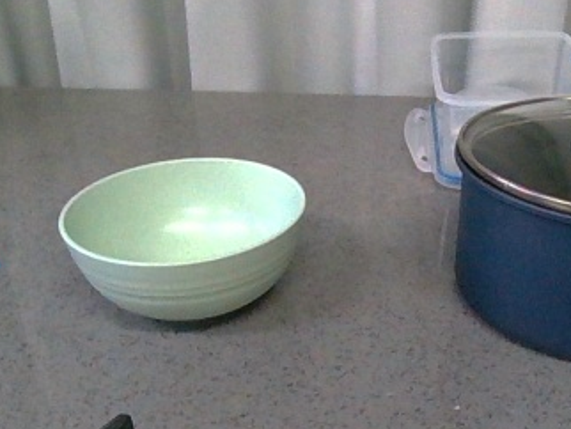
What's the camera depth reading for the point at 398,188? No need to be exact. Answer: 22 inches
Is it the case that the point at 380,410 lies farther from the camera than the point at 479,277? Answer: No
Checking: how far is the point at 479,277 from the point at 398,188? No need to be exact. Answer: 7 inches
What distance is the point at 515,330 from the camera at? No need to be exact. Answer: 14 inches
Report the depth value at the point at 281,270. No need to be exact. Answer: 15 inches
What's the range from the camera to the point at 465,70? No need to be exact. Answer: 29 inches
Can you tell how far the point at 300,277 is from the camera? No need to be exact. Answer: 17 inches
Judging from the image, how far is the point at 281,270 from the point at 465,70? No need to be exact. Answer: 17 inches
